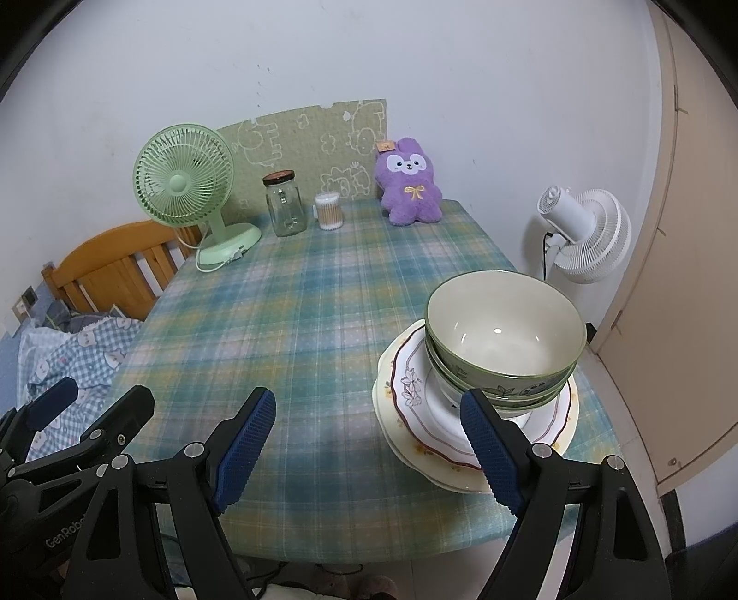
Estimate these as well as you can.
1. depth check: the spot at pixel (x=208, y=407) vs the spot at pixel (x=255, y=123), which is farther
That would be the spot at pixel (x=255, y=123).
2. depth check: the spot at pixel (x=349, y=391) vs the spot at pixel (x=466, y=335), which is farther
That would be the spot at pixel (x=349, y=391).
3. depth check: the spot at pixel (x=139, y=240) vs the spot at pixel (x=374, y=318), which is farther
That would be the spot at pixel (x=139, y=240).
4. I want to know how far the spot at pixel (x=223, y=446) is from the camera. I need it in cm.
7 cm.
